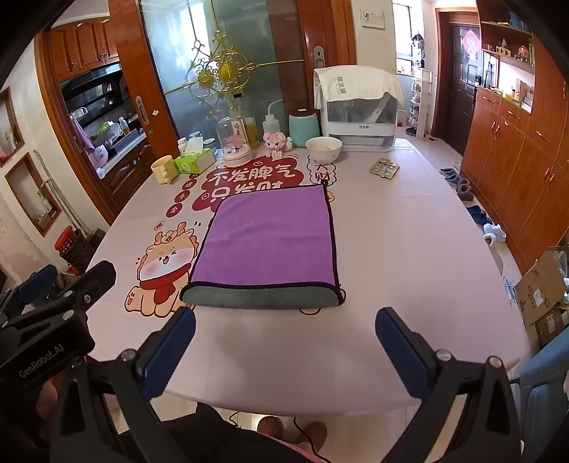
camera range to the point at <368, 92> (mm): 494
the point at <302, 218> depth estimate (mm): 490
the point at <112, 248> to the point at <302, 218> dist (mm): 600
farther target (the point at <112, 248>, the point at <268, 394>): point at <112, 248>
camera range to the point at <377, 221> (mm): 460
